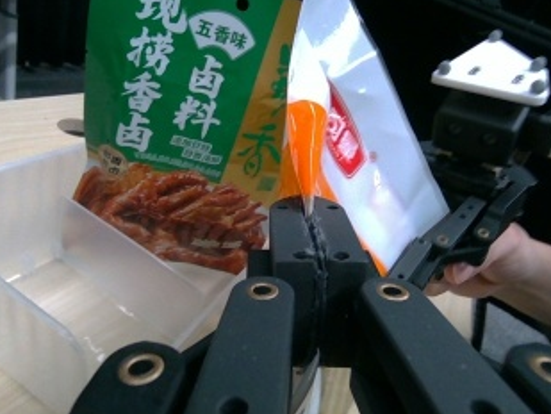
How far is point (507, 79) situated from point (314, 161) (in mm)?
154

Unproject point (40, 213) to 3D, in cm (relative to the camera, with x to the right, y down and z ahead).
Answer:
(-16.8, 0.4, 27.2)

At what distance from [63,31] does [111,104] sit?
2.198 metres

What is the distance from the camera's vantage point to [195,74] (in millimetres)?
243

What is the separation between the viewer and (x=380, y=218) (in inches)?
6.97

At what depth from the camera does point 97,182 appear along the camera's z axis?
0.276 metres

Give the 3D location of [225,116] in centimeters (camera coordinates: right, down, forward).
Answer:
(-3.4, -6.1, 26.0)

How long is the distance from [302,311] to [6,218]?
246mm

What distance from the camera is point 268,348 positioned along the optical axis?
0.187 ft

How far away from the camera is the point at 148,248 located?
1.033ft

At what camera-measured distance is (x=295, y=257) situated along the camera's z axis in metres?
0.082

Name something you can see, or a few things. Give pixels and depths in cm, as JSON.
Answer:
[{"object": "tub", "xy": [6, 250], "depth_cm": 26.0}]

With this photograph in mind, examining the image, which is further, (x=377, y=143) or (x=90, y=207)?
(x=90, y=207)

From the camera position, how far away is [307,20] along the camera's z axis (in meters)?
0.132

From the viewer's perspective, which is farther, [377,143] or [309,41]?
[377,143]

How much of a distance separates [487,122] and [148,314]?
0.253m

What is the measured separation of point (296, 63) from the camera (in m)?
0.128

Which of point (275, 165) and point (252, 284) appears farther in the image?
point (275, 165)
